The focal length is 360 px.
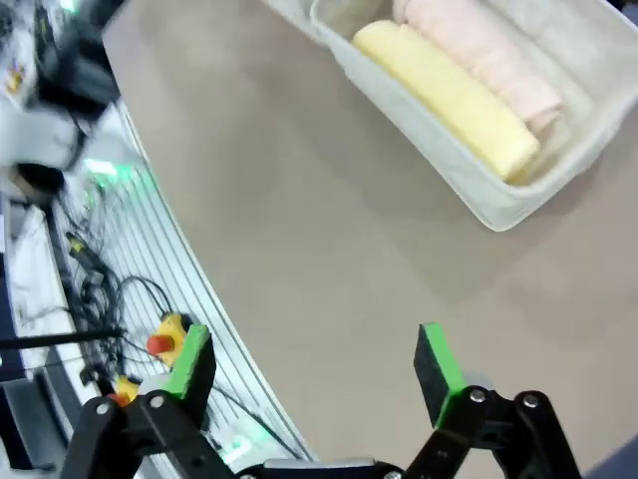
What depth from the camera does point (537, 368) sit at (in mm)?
313

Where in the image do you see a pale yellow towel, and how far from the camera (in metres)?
(449,95), 0.272 metres

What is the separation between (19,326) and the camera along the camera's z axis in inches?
36.73

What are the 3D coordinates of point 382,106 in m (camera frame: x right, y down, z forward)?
(0.068, -0.153, 0.369)

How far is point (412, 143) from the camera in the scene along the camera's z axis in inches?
14.86

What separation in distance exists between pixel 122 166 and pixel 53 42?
119.6cm

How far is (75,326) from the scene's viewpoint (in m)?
0.811

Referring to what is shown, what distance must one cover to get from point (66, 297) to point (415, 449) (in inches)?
37.65

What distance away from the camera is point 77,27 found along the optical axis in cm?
119.8

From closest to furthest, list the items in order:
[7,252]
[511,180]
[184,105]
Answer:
[511,180] < [184,105] < [7,252]

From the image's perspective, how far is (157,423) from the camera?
0.081 m

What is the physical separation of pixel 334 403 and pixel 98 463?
366mm

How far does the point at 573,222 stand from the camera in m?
0.309

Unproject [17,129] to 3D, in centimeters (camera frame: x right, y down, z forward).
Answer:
(-62.7, -24.5, 52.9)

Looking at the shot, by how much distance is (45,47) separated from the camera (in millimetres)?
1185

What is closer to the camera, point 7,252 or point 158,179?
point 158,179

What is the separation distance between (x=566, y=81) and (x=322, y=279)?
0.370 metres

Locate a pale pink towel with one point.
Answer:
(483,51)

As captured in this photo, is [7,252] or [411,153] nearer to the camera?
[411,153]
